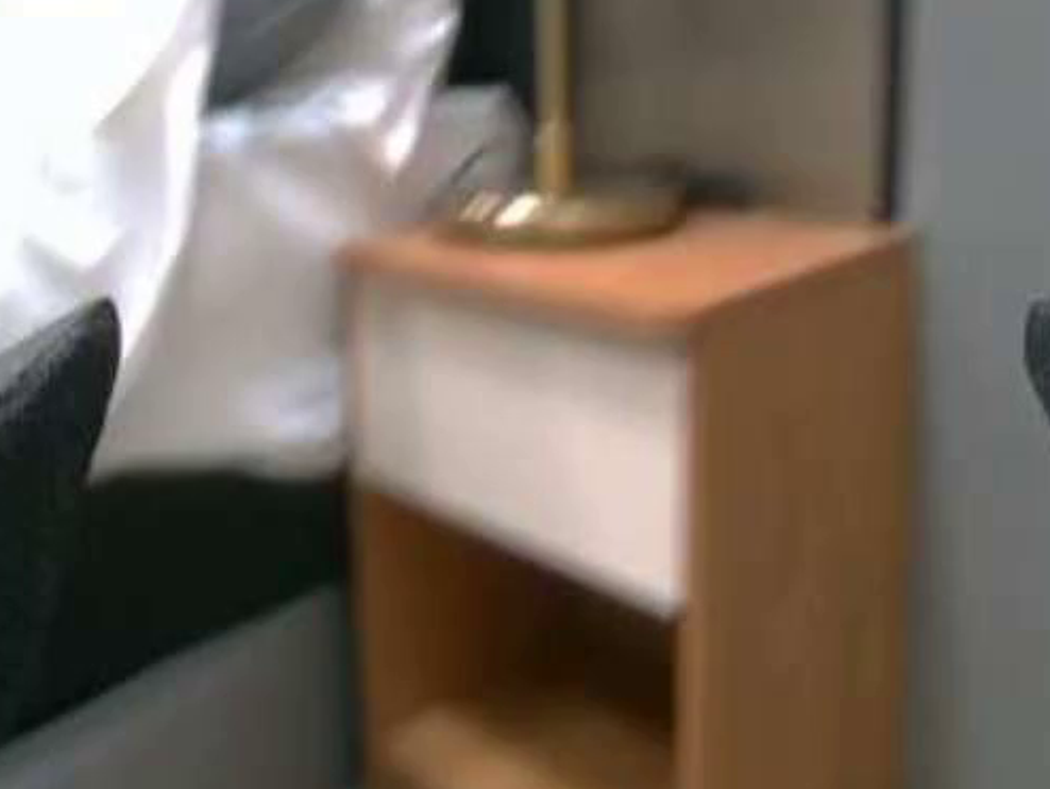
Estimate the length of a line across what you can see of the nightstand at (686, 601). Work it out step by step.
Physical size ≈ 48.9 cm
Edge pixels: (358, 608), (902, 598)
Apparent size = sqrt((902 - 358)^2 + (608 - 598)^2) = 544 px
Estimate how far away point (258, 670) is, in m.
0.924
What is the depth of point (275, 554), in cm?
94.3
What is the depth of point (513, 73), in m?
1.112
